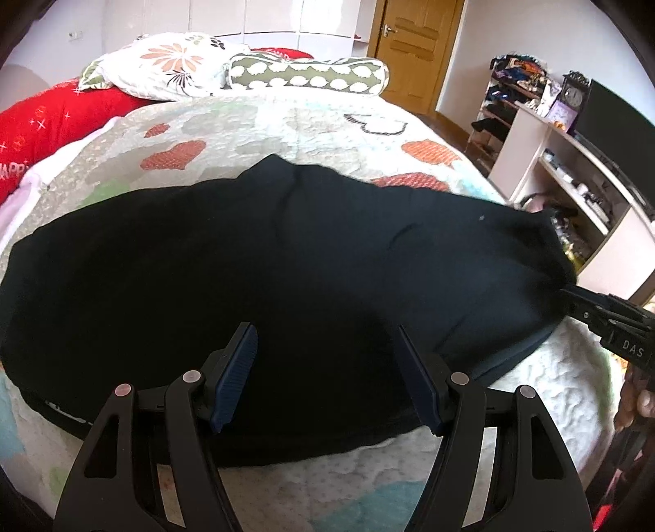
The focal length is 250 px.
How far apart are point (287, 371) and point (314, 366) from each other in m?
0.013

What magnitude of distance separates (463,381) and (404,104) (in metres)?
3.139

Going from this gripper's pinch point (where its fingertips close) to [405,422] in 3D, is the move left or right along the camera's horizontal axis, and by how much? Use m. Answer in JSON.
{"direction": "right", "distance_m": 0.041}

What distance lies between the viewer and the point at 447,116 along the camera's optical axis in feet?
7.567

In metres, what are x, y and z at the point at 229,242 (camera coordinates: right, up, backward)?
(-0.060, 0.016, -0.151)

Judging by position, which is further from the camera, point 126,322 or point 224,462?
point 126,322

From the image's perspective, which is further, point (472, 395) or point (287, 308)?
point (287, 308)

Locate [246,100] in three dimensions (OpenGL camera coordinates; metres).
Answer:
(-0.157, 0.336, -0.409)

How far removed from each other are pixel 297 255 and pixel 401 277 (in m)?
0.067

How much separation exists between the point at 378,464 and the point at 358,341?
67 mm

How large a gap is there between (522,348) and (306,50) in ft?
7.161

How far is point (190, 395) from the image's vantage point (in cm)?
6.4

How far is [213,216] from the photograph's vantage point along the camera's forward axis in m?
0.163

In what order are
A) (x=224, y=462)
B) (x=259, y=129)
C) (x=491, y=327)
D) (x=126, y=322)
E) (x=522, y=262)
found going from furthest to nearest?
1. (x=259, y=129)
2. (x=522, y=262)
3. (x=491, y=327)
4. (x=126, y=322)
5. (x=224, y=462)

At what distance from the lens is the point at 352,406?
0.344 ft

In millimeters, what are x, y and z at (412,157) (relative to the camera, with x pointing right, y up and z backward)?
(111, 140, -286)

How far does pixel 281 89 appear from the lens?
1.605 ft

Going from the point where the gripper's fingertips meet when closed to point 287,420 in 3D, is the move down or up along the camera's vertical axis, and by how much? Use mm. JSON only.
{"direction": "down", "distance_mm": 34}

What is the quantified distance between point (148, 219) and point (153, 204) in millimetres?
18

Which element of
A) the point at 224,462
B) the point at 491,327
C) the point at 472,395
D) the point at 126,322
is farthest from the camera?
the point at 491,327

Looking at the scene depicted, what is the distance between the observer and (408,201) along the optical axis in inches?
7.87

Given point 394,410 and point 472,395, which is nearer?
point 472,395

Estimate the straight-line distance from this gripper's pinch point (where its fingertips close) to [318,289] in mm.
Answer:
24

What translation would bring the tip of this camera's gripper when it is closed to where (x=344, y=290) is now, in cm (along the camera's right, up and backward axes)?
(1.2, 2.2, -1.2)

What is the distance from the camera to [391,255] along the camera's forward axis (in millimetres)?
164

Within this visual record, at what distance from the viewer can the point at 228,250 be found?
146 millimetres

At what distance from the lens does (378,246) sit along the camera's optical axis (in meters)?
0.167
